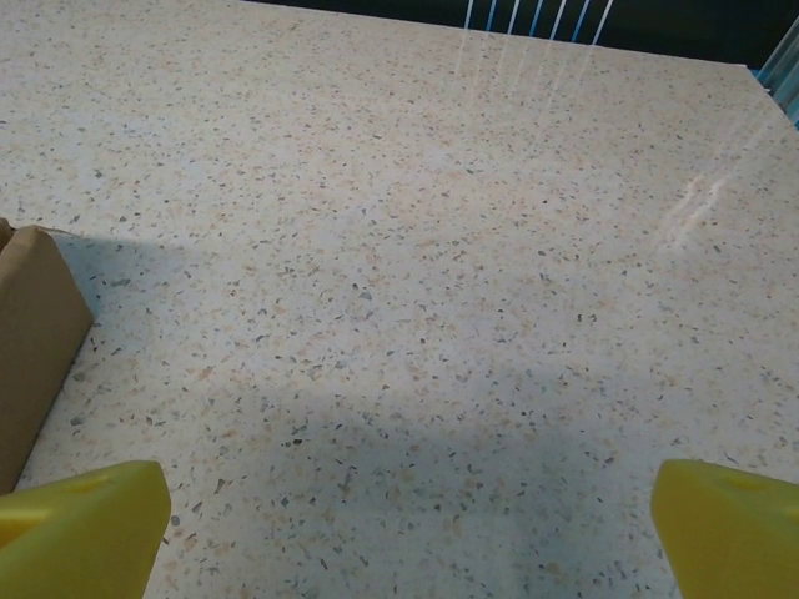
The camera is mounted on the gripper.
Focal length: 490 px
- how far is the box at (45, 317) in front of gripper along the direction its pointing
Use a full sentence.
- The forward distance from the fingertips along the gripper's pointing direction to the box is 6.9 cm.
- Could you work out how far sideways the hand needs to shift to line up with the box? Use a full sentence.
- The TCP must translate sideways to align with the box, by 11.6 cm left.
